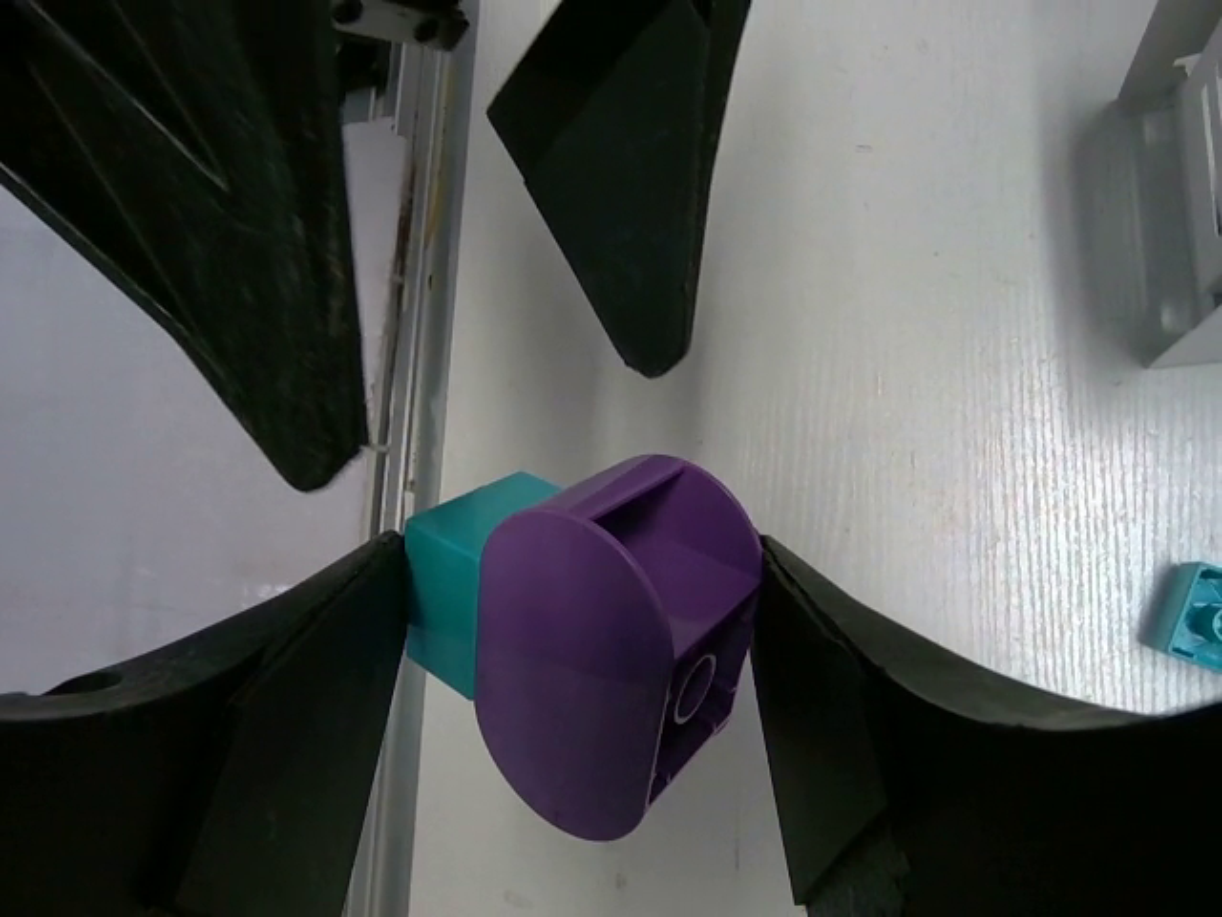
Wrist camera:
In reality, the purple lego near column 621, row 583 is 0.05 m wide.
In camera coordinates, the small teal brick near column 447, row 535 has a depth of 0.13 m.
